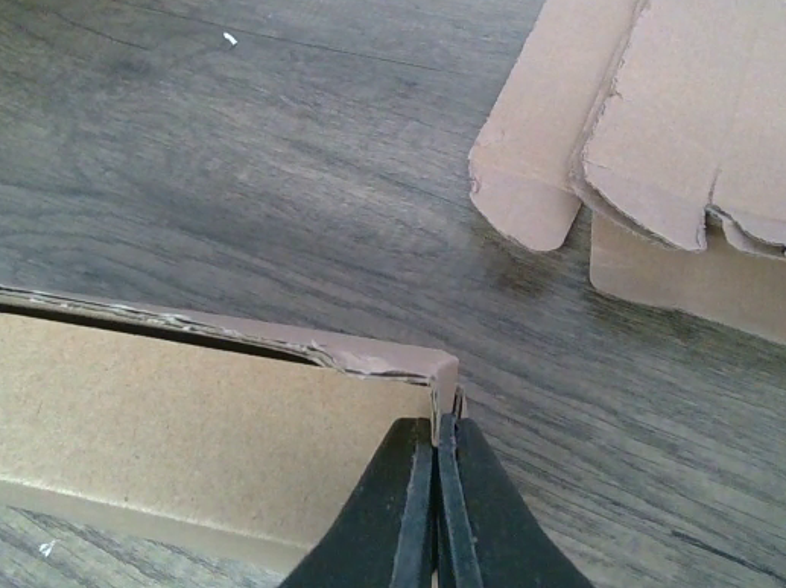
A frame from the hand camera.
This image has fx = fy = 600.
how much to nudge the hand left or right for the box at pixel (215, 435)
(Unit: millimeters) 37 mm to the left
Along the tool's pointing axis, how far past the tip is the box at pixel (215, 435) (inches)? 0.2 in
